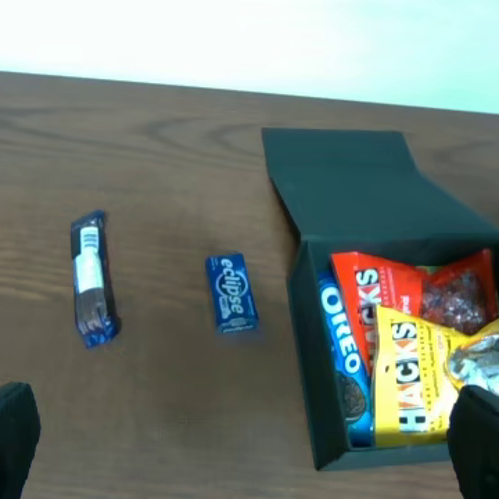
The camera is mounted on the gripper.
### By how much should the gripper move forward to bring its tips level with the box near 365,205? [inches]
15.0 in.

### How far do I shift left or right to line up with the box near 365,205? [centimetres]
13.3 cm to the right.

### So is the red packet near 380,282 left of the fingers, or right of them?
Right.

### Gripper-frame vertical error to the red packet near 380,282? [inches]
5.2 in down.

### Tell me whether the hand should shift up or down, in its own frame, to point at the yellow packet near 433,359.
Down.

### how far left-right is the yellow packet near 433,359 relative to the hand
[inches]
6.1 in to the right.

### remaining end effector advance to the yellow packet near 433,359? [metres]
0.217 m.

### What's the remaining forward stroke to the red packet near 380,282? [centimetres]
28.1 cm.

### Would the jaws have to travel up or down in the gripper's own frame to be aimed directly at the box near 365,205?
Down.

